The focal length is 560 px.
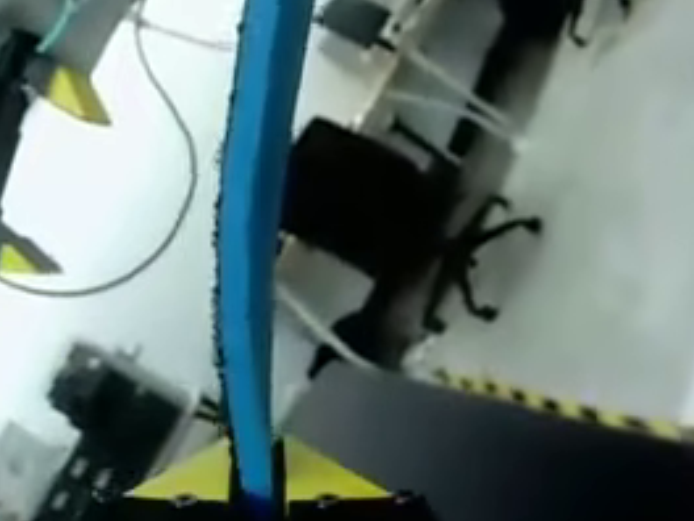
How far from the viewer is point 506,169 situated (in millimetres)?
2614

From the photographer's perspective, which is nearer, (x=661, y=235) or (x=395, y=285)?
(x=661, y=235)

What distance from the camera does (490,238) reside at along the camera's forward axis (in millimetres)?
2130

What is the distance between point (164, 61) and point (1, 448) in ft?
7.765

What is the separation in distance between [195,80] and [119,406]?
1882mm

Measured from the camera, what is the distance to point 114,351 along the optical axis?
9.062 ft

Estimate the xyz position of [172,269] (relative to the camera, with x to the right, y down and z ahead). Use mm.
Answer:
(-934, 54, 2880)

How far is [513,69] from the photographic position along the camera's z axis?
3237mm

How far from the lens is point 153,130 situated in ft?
9.720

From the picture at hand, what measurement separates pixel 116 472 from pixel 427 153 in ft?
6.583

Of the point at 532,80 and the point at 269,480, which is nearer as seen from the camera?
the point at 269,480

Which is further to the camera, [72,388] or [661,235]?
[72,388]

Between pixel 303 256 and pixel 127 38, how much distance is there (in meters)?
1.746

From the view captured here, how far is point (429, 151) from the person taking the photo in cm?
211.5

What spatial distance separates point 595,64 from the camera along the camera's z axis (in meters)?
2.229

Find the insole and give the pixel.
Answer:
[274,56]

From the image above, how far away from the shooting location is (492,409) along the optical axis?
13.23 inches

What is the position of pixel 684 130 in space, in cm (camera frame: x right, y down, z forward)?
(104.3, -37.1, 143.4)
